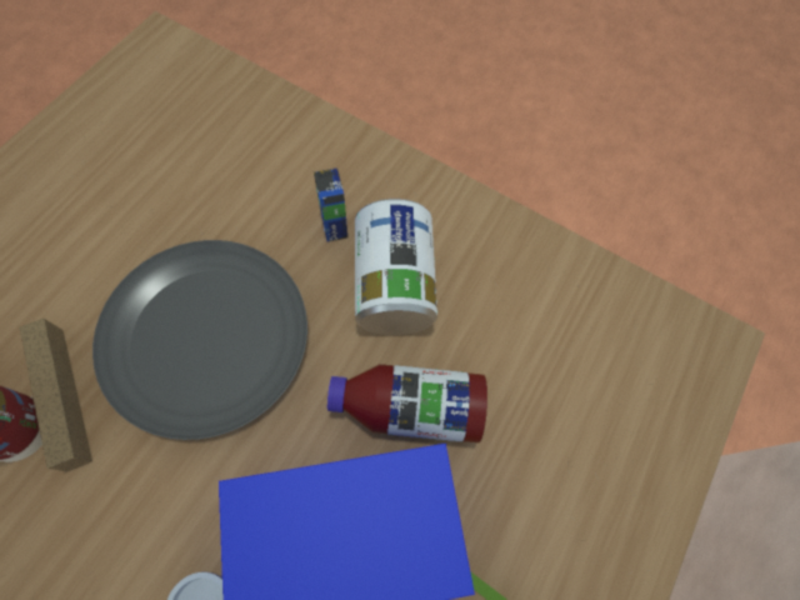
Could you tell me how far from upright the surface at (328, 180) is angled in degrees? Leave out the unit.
90

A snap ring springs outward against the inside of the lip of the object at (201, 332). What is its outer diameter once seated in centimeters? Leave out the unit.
18.9

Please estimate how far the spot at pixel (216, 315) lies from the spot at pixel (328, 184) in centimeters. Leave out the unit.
16.4

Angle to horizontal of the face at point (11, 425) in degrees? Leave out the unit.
90

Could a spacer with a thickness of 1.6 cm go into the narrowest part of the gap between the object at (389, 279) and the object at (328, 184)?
no

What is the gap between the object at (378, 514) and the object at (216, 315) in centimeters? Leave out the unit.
4.4

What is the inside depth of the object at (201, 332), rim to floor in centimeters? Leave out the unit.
1.2

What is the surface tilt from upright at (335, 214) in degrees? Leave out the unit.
0

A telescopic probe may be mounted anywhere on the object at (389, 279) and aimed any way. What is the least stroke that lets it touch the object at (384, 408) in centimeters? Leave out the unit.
3.6

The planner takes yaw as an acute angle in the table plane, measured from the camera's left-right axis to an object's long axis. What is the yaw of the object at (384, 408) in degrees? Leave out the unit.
5

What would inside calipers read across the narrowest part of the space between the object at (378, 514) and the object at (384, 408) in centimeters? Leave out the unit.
0.8

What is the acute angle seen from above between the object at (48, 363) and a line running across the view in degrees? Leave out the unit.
66

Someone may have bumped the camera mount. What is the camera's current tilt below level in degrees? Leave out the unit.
68

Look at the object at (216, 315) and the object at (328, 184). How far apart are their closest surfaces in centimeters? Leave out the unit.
5.4

